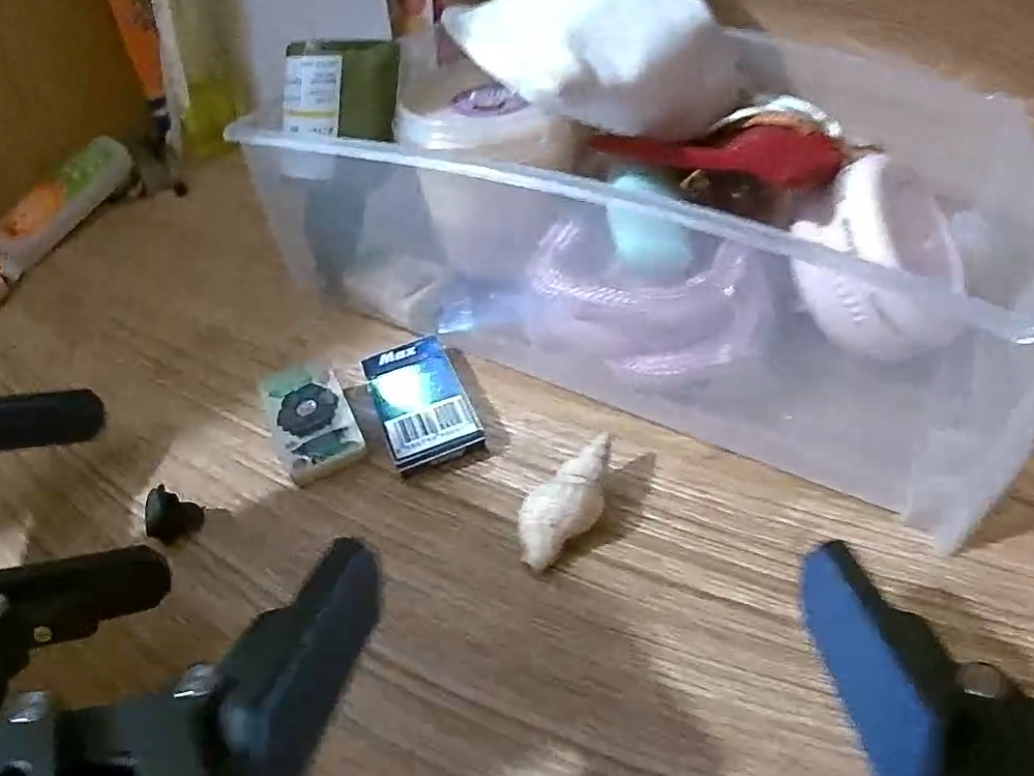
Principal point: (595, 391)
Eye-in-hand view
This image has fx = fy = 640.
Give the pale seashell's coordinates in the camera frame, in inches, with axes x right, y down, z forward.
Answer: -0.2, 1.1, 6.1
